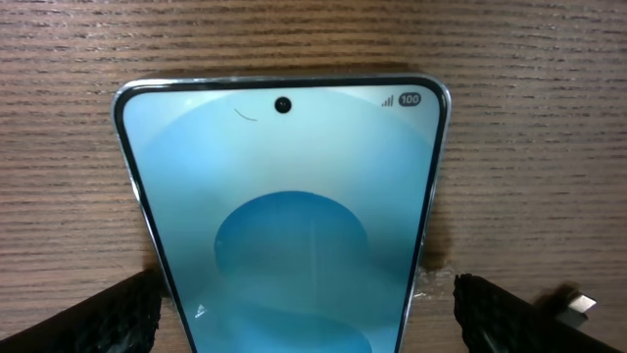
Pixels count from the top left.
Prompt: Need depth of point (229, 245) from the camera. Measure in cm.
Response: ~8.2 centimeters

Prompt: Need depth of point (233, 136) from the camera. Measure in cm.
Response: ~7.0 centimeters

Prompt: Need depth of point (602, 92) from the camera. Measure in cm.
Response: ~8.2 centimeters

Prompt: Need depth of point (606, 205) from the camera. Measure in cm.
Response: ~10.0 centimeters

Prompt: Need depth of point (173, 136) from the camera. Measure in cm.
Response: ~6.9 centimeters

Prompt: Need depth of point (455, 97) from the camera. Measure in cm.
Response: ~7.9 centimeters

